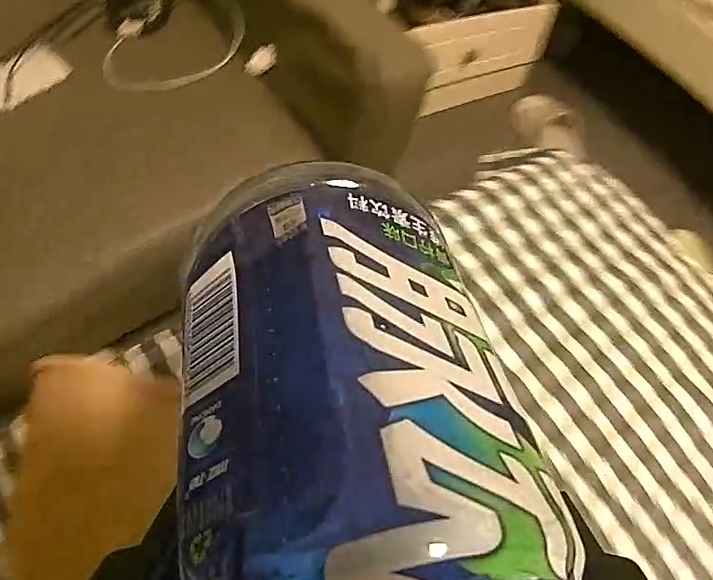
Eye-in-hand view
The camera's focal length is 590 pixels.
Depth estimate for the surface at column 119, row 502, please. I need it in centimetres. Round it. 18 centimetres
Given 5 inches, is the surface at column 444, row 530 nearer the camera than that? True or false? true
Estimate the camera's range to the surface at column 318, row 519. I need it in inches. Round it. 3 inches
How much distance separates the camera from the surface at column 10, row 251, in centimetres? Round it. 57 centimetres
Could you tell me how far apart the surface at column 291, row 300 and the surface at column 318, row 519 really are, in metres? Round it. 0.04 metres
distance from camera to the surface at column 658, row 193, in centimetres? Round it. 114 centimetres
